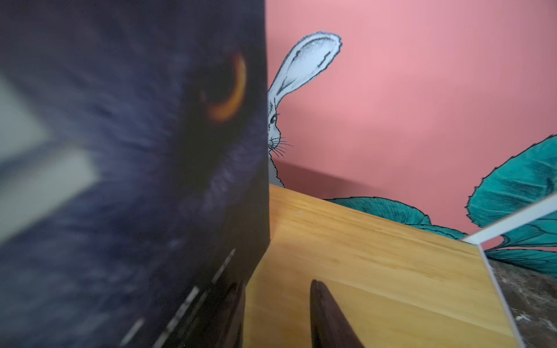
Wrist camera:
I want to know how far the point at 352,92 is from the camera. Use a full sentence. The photo places the point at 352,92 at a depth of 255 mm.
I want to know how far the point at 381,274 is from the camera. Use a full sentence. The photo places the point at 381,274 at a depth of 131 mm.
I want to know how far the point at 366,260 is from the camera. Use a full sentence. The photo places the point at 366,260 at a depth of 135 mm.
I want to know how far the point at 283,294 is from the camera. Use a full sentence. The photo places the point at 283,294 at a depth of 116 mm.
